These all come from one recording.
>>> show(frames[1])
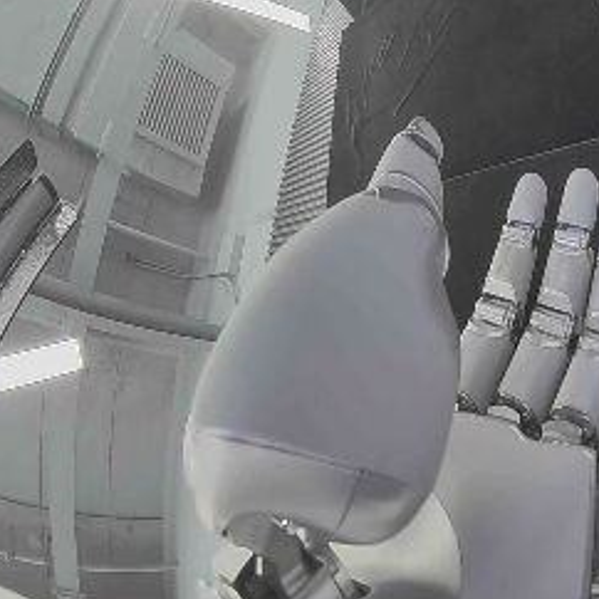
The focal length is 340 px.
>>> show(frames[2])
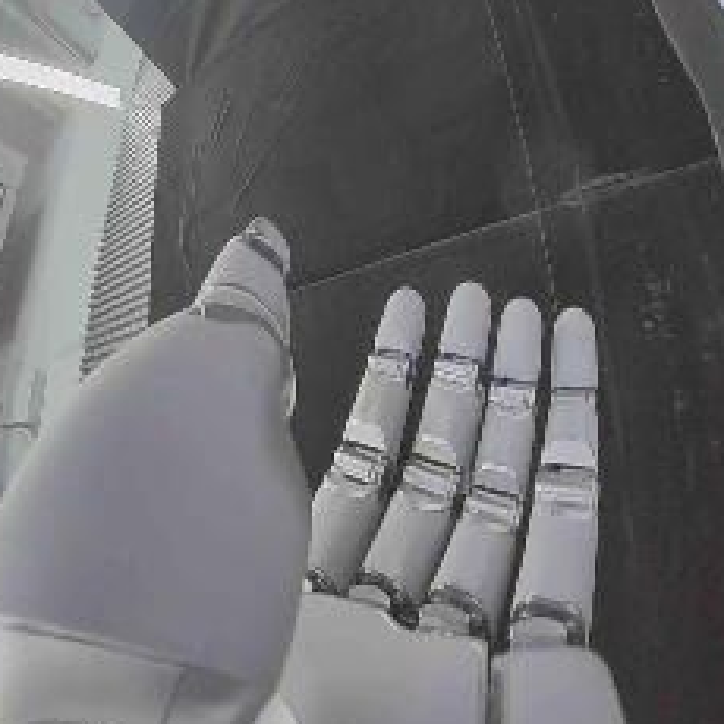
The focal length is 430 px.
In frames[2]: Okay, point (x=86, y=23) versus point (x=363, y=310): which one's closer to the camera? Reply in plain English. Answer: The nearer one is point (x=363, y=310).
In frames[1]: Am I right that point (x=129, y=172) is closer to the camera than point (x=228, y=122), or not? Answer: yes
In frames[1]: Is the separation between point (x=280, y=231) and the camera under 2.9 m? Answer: yes
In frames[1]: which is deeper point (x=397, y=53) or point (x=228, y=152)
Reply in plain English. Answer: Point (x=228, y=152) is further away.
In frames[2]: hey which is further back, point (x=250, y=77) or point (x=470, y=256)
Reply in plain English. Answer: The more distant is point (x=250, y=77).
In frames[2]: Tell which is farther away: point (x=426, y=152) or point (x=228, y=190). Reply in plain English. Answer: Probably point (x=228, y=190).
